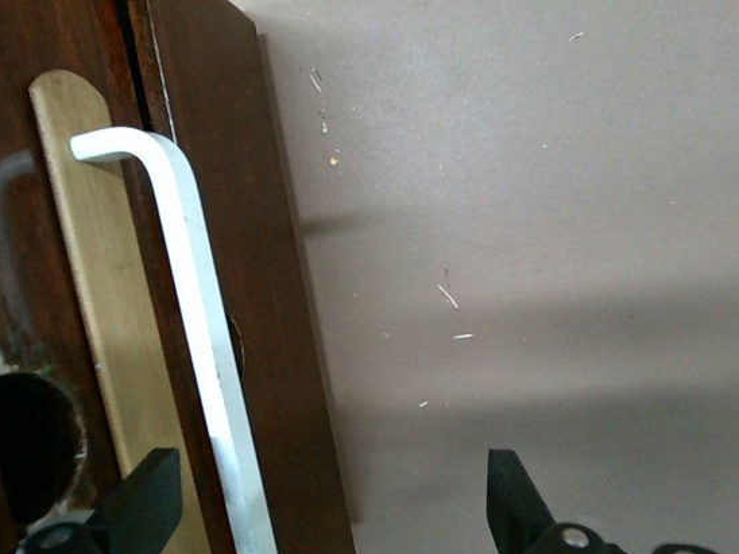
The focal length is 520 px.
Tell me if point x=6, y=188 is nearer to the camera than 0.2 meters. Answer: yes
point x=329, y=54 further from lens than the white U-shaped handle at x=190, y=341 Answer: yes
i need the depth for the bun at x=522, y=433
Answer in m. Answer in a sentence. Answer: There isn't a bun in this view.
